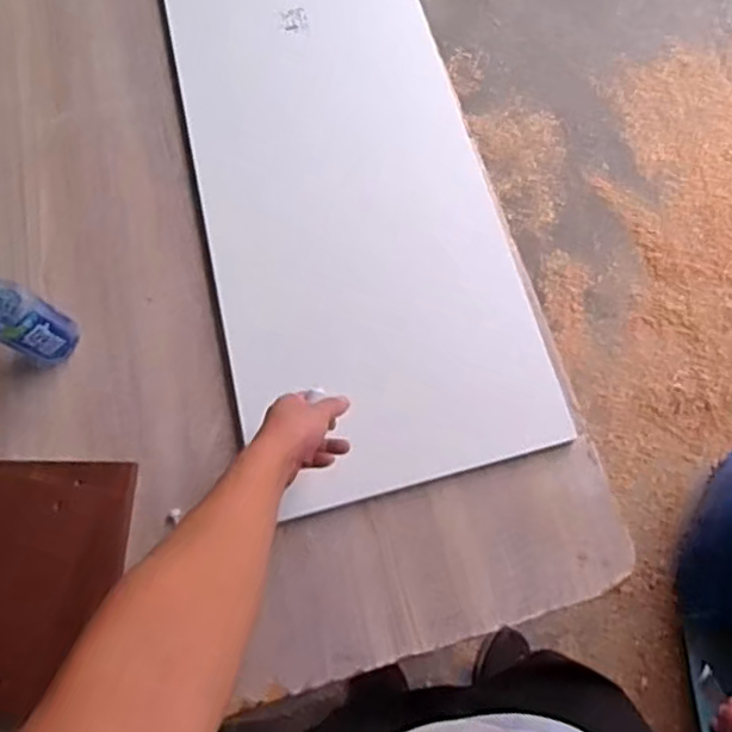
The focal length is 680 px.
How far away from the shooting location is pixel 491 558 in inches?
31.64

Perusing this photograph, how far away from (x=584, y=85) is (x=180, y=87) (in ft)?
4.079

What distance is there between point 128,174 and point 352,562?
62.0 centimetres

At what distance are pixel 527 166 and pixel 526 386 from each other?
1.053 metres

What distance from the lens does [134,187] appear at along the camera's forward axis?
0.965 meters

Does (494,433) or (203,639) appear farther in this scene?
(494,433)

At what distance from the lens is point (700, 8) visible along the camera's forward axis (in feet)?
6.084

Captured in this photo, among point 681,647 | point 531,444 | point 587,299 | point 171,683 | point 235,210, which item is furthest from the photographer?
point 587,299

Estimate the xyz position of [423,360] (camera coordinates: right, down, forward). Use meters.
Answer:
(0.074, -0.009, 0.861)

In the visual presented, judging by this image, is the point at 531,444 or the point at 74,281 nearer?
the point at 531,444

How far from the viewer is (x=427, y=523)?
0.821 m

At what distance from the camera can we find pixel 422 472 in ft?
2.716

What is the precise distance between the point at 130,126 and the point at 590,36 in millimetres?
1446

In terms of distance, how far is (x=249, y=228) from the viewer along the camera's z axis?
2.994ft

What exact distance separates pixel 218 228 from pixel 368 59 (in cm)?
35.8

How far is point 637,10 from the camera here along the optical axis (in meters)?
1.883

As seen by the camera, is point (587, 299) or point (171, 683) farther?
point (587, 299)

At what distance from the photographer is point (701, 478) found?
1.465m

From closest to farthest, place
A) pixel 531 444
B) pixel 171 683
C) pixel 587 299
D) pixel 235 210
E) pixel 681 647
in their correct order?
pixel 171 683 < pixel 531 444 < pixel 235 210 < pixel 681 647 < pixel 587 299

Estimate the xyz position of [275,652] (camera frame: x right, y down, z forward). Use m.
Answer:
(-0.097, 0.308, 0.789)

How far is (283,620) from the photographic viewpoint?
2.617ft

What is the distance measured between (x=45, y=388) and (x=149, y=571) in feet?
1.775

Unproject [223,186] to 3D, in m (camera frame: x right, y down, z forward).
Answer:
(-0.199, -0.252, 0.935)
